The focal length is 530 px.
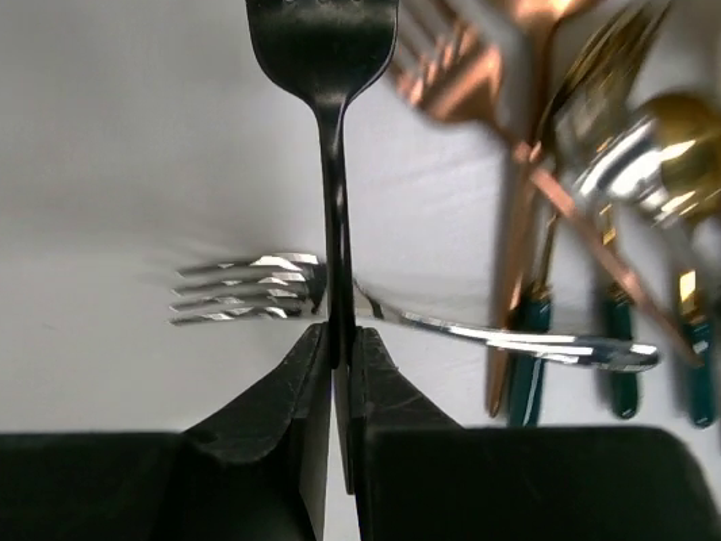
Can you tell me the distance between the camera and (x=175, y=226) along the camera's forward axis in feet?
0.539

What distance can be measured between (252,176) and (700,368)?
0.217 meters

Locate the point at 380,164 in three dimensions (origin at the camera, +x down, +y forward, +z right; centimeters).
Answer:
(-3.3, 16.5, 0.6)

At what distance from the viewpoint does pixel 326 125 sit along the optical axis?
0.362ft

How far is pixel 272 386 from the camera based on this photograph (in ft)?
0.323

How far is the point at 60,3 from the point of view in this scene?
0.127m

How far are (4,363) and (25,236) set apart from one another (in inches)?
2.11

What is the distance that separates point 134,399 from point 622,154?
0.195m

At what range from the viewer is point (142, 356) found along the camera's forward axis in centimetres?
19.0

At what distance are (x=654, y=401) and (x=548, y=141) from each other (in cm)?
16.5

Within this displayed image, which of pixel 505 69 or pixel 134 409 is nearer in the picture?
pixel 505 69

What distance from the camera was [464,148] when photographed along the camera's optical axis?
0.167 meters

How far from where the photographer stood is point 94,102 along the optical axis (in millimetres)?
141

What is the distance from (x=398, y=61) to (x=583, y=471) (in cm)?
13.5

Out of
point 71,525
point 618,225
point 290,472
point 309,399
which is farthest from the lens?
point 618,225

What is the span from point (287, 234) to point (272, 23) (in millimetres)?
79

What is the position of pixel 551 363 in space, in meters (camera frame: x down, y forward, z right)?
(0.041, 0.231, 0.084)

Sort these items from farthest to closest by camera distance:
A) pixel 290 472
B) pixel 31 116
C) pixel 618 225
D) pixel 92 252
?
pixel 618 225 → pixel 92 252 → pixel 31 116 → pixel 290 472

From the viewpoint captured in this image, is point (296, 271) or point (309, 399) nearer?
point (309, 399)

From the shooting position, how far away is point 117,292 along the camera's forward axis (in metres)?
0.174

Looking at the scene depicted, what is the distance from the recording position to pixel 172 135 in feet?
0.488

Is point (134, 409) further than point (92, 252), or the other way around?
point (134, 409)

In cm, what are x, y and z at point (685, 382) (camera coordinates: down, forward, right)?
(5.3, 24.9, 15.5)
